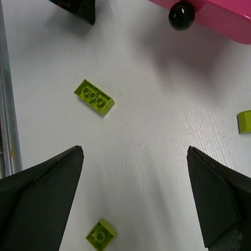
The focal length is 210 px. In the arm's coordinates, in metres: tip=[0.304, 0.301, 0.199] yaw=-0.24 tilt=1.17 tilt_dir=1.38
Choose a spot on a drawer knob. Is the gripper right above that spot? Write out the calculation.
Drawer knob: pixel (182, 14)
Where the gripper would land: (153, 171)
Gap right in the image ≈ 0.044 m
Gap up in the image ≈ 0.164 m
Image right, in the arm's axes = (cos(yaw), sin(yaw)) = (cos(-0.24), sin(-0.24)) = (0.971, -0.238)
Image up, in the arm's axes = (-sin(yaw), cos(yaw)) = (0.238, 0.971)
Move = gap right × image right + gap up × image up = 0.044 × (0.971, -0.238) + 0.164 × (0.238, 0.971) = (0.082, 0.149) m
Goal = tip + move = (0.304, 0.301) + (0.082, 0.149) = (0.386, 0.450) m
Length of the move = √(0.082² + 0.149²) = 0.170 m
Lined up (within 0.02 m)? 0.170 ≥ 0.02, so no
